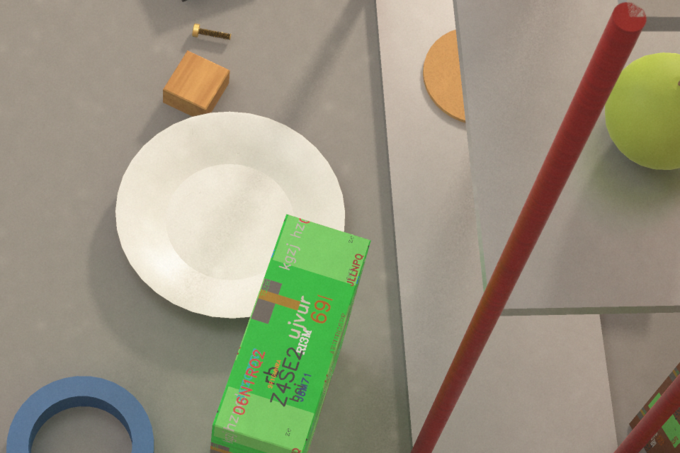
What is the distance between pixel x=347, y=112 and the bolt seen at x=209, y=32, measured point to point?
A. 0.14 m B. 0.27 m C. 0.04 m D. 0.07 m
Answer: A
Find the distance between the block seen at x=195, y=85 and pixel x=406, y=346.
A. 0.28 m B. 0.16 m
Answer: A
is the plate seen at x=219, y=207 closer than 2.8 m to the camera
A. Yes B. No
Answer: A
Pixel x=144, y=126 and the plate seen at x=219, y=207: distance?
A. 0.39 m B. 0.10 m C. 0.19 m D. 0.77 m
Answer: B
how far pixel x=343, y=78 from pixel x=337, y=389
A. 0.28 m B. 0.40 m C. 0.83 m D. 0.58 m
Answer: A
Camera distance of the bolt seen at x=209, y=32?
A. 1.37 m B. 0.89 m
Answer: A
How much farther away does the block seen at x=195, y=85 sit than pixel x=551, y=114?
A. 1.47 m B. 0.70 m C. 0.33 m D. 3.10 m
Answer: C
